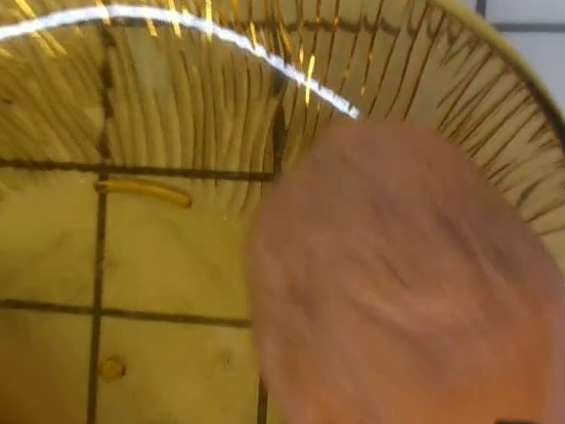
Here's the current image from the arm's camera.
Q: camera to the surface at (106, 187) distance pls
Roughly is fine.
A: 24 cm, roughly.
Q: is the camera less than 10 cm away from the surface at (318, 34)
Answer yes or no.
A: no
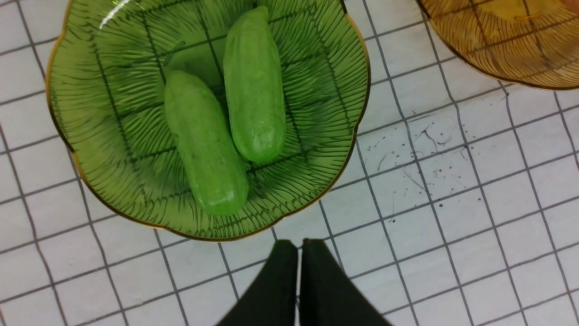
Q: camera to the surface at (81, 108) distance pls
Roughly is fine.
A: 33 cm, roughly.
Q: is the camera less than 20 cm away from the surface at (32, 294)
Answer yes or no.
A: no
